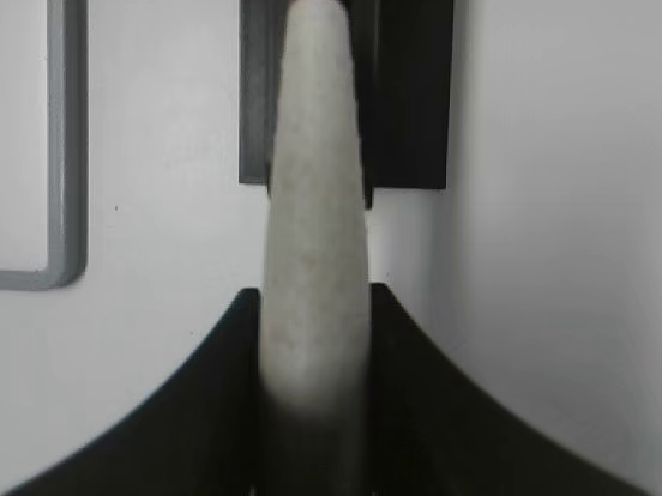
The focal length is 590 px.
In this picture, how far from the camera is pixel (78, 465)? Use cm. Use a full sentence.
Pixel (78, 465) lies at roughly 6.5cm from the camera.
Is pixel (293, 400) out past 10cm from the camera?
No.
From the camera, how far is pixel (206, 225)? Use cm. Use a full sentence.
Measured from the camera, pixel (206, 225) is 22.7cm away.
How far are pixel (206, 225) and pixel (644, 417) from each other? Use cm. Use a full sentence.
Pixel (644, 417) lies at a distance from pixel (206, 225) of about 18.1cm.
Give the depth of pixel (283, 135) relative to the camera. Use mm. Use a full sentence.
The range from the camera to pixel (283, 135) is 89mm.
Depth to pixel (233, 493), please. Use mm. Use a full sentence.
From where the picture was taken, pixel (233, 493) is about 83mm away.
